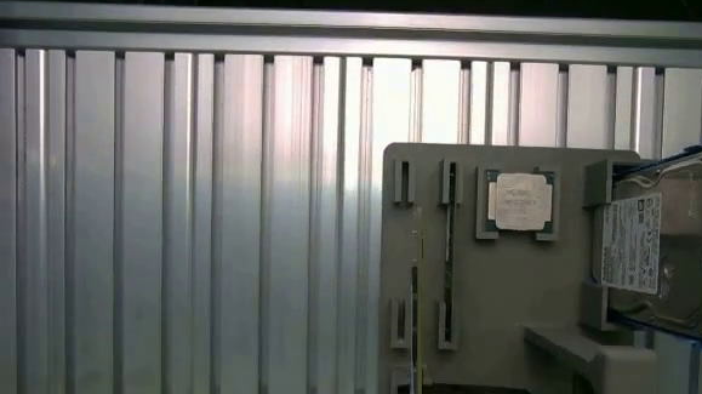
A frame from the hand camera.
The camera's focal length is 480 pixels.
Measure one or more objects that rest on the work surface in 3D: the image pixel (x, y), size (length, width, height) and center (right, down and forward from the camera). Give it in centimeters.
- gray plastic holder: [404, 170], [3.2, 1.4, 3.0], [4.1, -0.9, 37.5] cm

